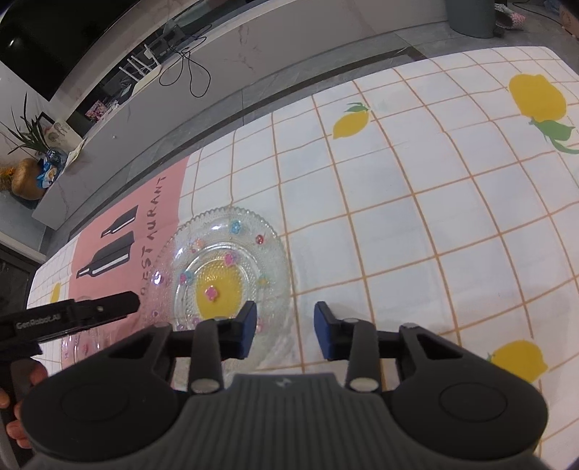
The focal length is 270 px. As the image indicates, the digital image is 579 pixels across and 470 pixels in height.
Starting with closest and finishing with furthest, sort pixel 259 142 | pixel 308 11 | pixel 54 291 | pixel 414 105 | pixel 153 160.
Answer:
1. pixel 414 105
2. pixel 259 142
3. pixel 54 291
4. pixel 308 11
5. pixel 153 160

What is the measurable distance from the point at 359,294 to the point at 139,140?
4.917 ft

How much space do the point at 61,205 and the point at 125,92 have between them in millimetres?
1068

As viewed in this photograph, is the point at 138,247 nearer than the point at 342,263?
No

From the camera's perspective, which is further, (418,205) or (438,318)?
(418,205)

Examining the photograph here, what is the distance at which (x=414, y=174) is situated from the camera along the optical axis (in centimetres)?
17.9

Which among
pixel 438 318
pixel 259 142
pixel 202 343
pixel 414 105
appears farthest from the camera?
pixel 259 142

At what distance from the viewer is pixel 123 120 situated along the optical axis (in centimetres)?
111.8

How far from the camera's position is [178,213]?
0.902 ft

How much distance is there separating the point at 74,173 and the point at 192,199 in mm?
1674

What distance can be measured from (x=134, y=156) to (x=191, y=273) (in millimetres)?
1456

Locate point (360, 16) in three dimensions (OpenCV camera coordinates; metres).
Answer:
(0.325, -0.982, 0.831)

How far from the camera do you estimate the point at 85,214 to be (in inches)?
57.04

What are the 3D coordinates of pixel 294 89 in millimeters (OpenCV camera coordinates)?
(33, -615, 956)

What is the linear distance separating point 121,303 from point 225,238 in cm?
10.5

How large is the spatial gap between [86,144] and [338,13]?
4.806ft

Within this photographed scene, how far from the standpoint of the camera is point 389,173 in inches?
7.41

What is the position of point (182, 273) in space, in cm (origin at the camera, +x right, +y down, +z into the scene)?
(-9.5, 2.7, 23.7)

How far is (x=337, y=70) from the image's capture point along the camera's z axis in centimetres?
90.0

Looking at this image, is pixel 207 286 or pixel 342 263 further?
pixel 207 286

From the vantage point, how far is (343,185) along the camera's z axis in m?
0.20

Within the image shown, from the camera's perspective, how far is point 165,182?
313mm

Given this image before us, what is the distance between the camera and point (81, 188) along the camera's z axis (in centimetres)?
142.9
